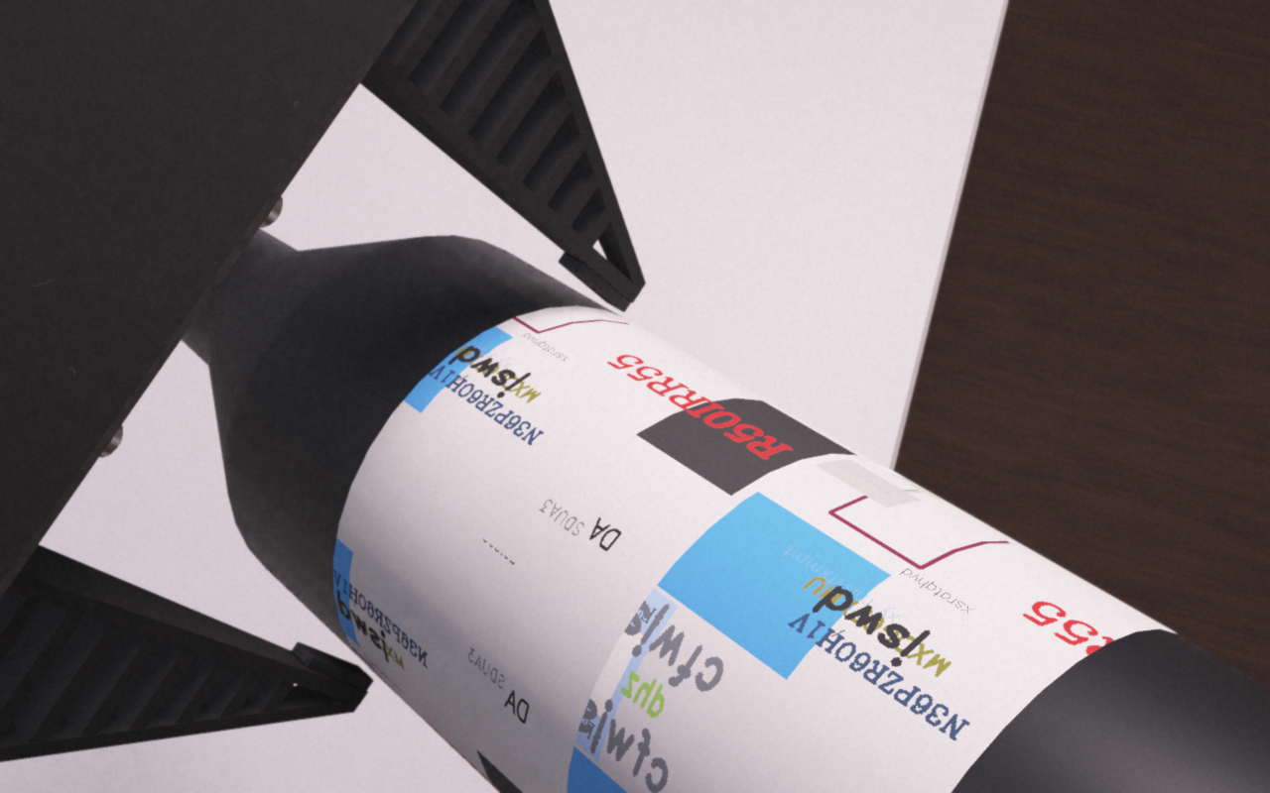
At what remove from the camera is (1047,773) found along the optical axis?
170 mm

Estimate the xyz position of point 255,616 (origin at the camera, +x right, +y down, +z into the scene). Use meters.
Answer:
(-0.133, 0.077, 0.539)

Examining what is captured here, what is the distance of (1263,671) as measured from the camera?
133.2 cm

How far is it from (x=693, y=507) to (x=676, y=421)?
0.02 metres

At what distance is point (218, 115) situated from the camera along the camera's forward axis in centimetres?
17.2

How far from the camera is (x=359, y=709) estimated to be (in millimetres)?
528

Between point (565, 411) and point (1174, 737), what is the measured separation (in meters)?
0.10

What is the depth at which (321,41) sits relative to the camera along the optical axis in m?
0.18

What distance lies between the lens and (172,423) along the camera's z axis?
1.852 ft

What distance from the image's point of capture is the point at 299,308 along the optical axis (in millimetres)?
266

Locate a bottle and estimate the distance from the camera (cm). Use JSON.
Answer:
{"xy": [663, 557], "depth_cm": 20.6}

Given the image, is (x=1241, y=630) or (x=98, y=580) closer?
(x=98, y=580)

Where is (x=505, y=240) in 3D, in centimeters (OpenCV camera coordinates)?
(-5.0, -6.0, 59.4)

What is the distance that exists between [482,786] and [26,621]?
1.086 ft

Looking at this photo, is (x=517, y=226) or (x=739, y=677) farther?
(x=517, y=226)

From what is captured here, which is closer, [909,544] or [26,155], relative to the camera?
[26,155]

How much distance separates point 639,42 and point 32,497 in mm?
482

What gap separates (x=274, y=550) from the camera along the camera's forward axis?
266 mm
